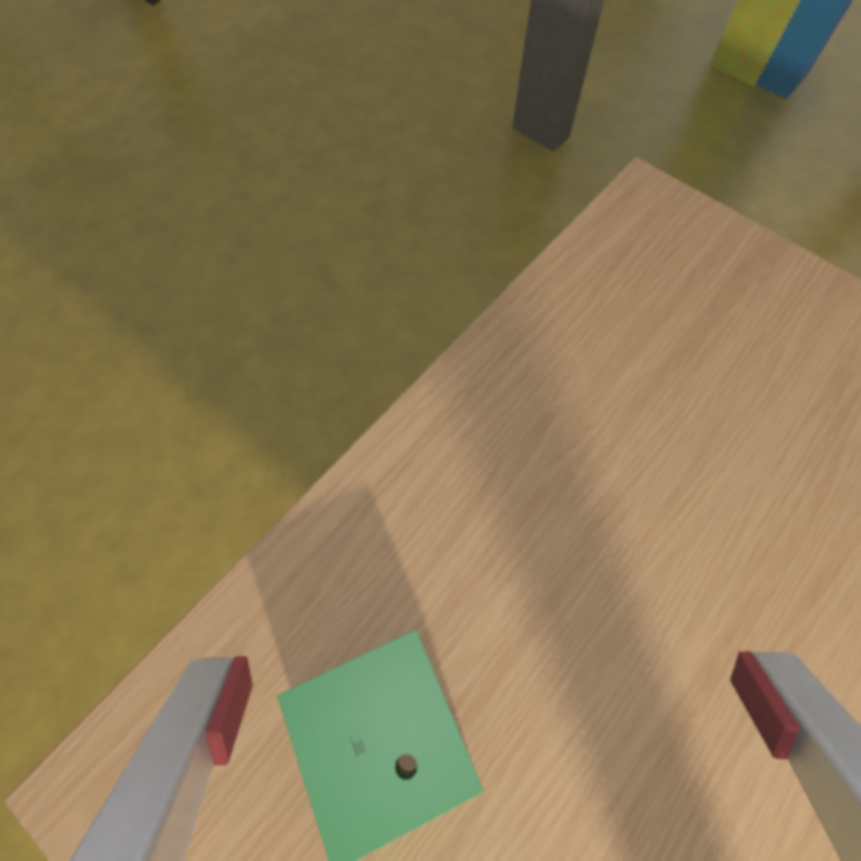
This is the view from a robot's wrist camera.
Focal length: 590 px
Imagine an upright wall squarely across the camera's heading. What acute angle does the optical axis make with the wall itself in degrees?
24
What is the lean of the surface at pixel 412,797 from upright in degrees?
90
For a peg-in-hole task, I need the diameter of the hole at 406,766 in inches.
0.6
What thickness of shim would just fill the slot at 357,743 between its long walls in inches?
0.3
